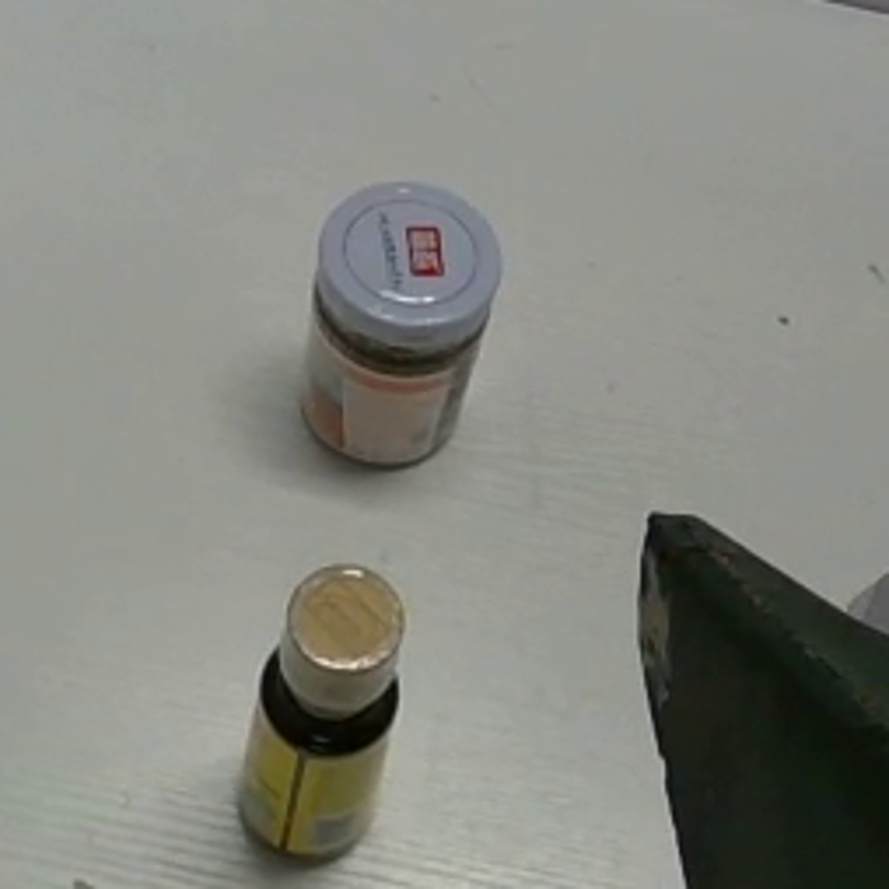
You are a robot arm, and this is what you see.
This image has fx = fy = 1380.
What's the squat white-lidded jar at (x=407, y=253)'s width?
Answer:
5.7cm.
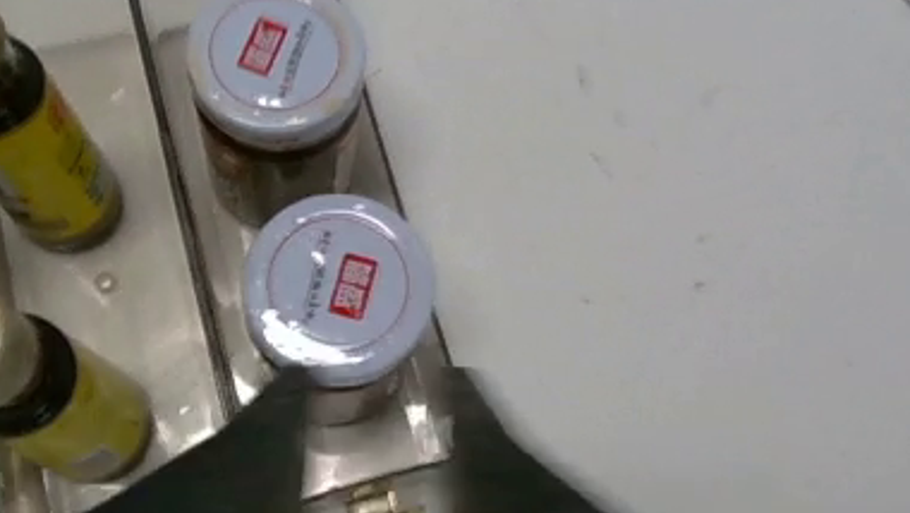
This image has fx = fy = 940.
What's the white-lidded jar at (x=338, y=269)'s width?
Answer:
6.2cm.
